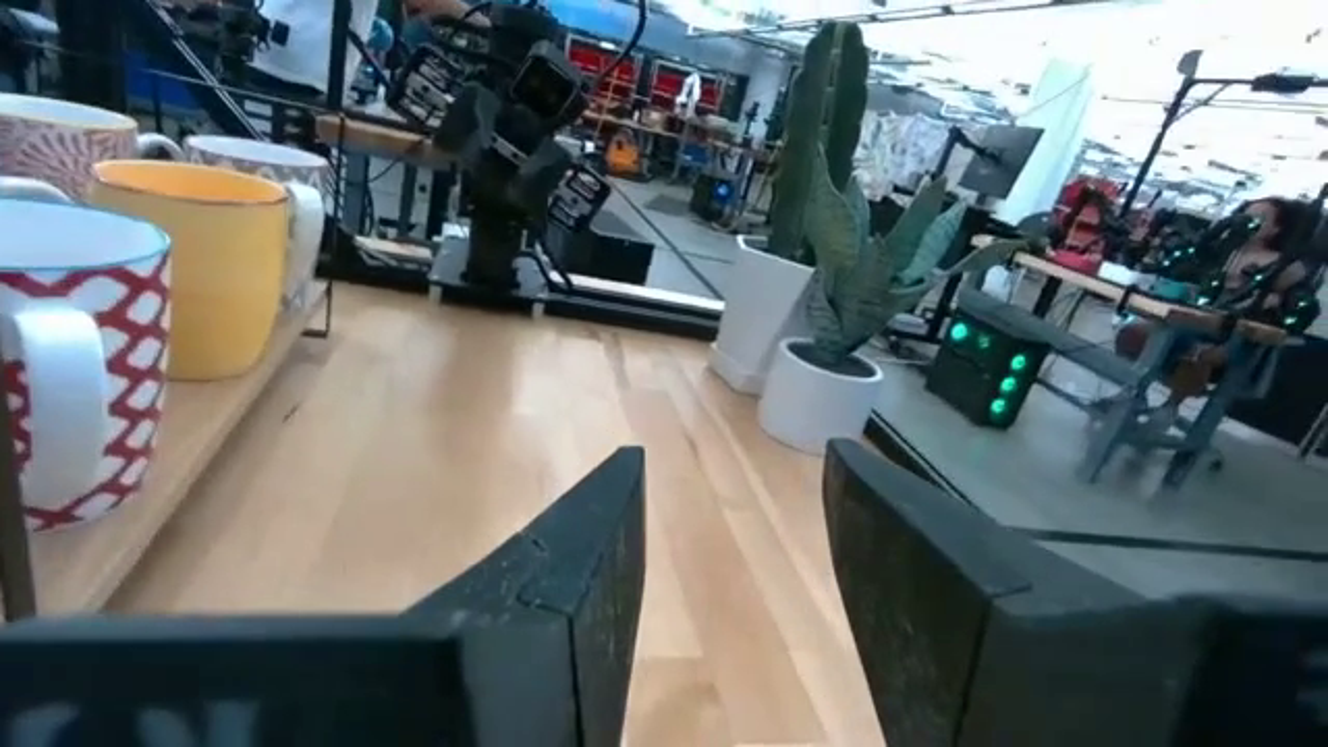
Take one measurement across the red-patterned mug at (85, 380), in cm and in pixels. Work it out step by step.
Physical size: about 11.7 cm
Opposite edges: (85, 208), (85, 521)
Apparent size = 521 - 208 = 313 px
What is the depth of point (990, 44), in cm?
429.8
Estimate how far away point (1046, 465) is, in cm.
306.5
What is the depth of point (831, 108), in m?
0.620
